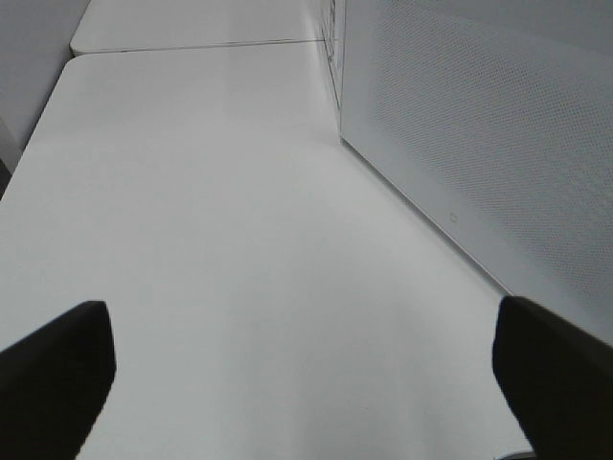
**Point x=159, y=402 from point x=387, y=294, distance, in centimeters? A rough figure will do. Don't use digits.**
sixteen centimetres

**the depth at point x=476, y=391, in centimeters? A rough figure will do. Don't use digits.**
twenty-seven centimetres

**How far is point x=556, y=94 located from point x=476, y=391, in centimeters? A rough figure will do. Don't use digits.**
seventeen centimetres

**What's the depth of point x=387, y=294 in this frame, in centimeters? A rough figure will do. Don't use digits.**
thirty-two centimetres

**Which would the camera see as farther away: point x=159, y=402 or point x=197, y=191?**
point x=197, y=191

**how far between point x=197, y=191 and point x=498, y=427
Measure in centimeters. A rough figure will do. Don't use digits.**
twenty-seven centimetres

**distance camera point x=595, y=220
Measure in centimeters. A rough figure will do. Don't use digits.**
twenty-three centimetres

